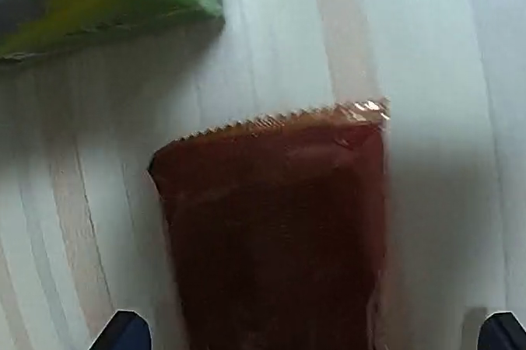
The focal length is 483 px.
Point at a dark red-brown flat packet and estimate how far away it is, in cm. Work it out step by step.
Position in the image: (285, 260)
Opposite edges: (175, 284), (385, 257)
Size in the image = √((385 - 175)² + (284 - 257)²) = 212 px
Actual size ≈ 5.6 cm
Distance from the camera = focal length · actual size / size in the image = 483 · 5.6 / 212 = 12.8 cm
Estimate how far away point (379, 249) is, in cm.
11.6
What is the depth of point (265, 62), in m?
0.117
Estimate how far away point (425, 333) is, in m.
0.121
